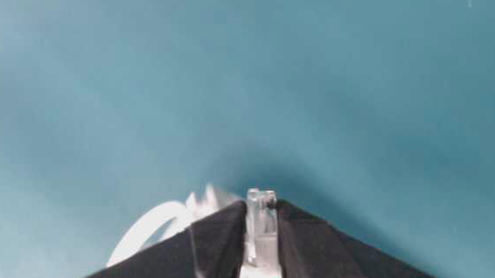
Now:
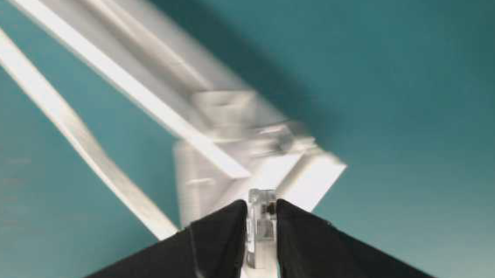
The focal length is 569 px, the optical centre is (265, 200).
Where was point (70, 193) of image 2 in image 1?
out of view
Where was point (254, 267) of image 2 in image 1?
moved
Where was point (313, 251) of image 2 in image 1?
on the gripper
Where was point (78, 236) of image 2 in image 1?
out of view
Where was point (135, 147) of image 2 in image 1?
out of view
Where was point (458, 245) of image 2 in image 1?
out of view
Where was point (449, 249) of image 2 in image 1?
out of view
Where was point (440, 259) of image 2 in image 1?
out of view
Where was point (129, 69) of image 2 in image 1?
out of view
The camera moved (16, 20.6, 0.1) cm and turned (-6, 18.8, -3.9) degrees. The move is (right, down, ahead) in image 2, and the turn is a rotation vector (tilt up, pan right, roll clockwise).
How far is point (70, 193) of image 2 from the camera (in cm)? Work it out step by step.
In image 1: out of view, so can't triangulate
Depth by eye ≈ 24.7 cm
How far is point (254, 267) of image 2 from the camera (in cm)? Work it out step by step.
In image 1: it moved, so can't triangulate
Depth by eye ≈ 16.1 cm
